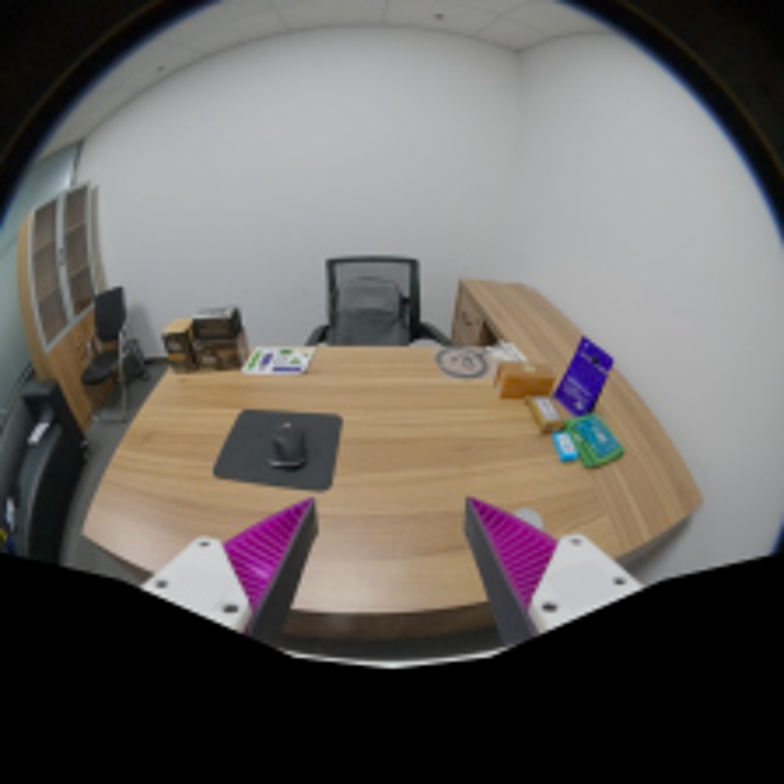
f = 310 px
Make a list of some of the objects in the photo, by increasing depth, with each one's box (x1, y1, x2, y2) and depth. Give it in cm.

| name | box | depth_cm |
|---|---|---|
| black computer mouse | [270, 420, 308, 469] | 56.6 |
| black mouse pad | [214, 410, 343, 490] | 57.4 |
| small blue box | [553, 434, 578, 462] | 61.7 |
| green packet | [567, 413, 623, 466] | 61.7 |
| small brown box | [525, 396, 564, 434] | 69.3 |
| purple box | [553, 336, 612, 416] | 71.7 |
| small brown box | [161, 318, 196, 374] | 73.7 |
| small brown box | [494, 360, 556, 399] | 74.1 |
| small brown box | [192, 329, 248, 371] | 77.5 |
| black office chair | [304, 256, 452, 346] | 125.3 |
| wooden cabinet | [452, 284, 497, 346] | 144.1 |

